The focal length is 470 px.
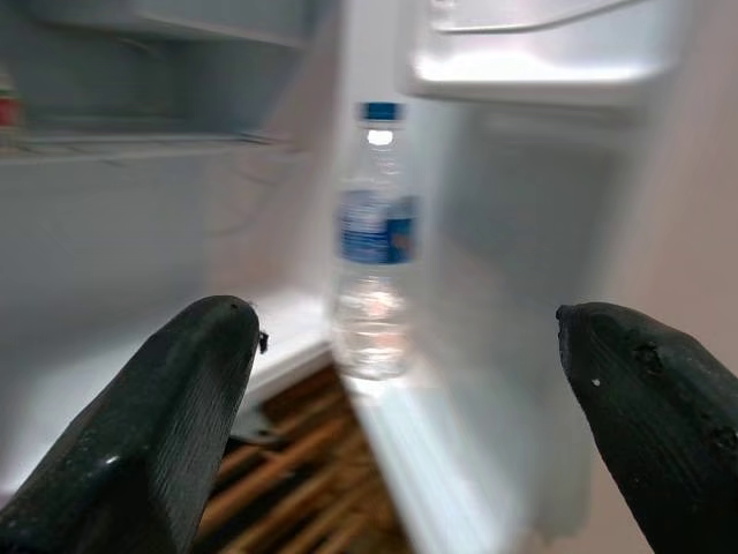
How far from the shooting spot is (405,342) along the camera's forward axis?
41.2cm

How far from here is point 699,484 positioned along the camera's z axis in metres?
0.063

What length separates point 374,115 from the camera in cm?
32.0

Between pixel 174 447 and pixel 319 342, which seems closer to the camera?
pixel 174 447

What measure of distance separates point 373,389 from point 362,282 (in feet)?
0.358

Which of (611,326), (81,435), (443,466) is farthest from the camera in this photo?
(443,466)

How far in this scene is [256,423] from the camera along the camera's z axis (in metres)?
0.446

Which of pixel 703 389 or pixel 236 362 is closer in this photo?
pixel 703 389

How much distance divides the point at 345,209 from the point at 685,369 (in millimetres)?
308

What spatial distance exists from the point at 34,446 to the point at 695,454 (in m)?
0.401

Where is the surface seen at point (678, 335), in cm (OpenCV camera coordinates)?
(5.0, 1.0, 7.4)

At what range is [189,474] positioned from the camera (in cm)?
6.8

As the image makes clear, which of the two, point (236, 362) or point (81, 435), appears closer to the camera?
point (81, 435)

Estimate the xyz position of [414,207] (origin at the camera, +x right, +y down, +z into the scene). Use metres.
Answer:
(0.036, -0.050, 0.362)

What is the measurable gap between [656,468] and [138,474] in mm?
73

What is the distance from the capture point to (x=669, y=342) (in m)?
0.071

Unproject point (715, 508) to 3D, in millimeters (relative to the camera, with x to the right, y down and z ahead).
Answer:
(45, 31, 61)

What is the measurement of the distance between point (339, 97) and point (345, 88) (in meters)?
0.012

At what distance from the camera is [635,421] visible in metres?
0.074

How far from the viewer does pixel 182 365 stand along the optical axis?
6.8cm

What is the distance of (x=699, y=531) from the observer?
0.211ft

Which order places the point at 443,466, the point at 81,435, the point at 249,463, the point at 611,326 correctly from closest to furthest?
the point at 81,435 < the point at 611,326 < the point at 443,466 < the point at 249,463

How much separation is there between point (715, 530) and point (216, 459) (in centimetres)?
7.5
